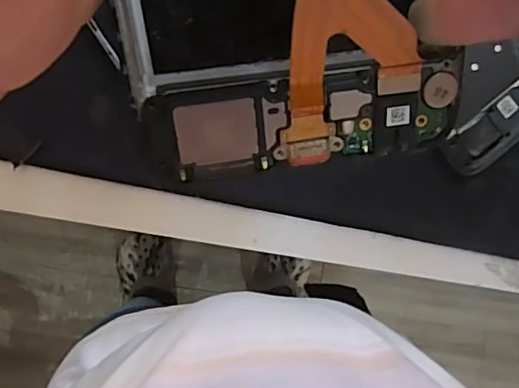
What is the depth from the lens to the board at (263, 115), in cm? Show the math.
Edge pixels: (148, 139), (455, 97)
Physical span across the view ≈ 6.6 cm
Span in pixels = √((455 - 148)² + (139 - 97)²) = 310 px
Focal length ≈ 540 px
Distance from the camera = focal length × physical span / span in pixels = 540 × 6.6 / 310 = 11.5 cm
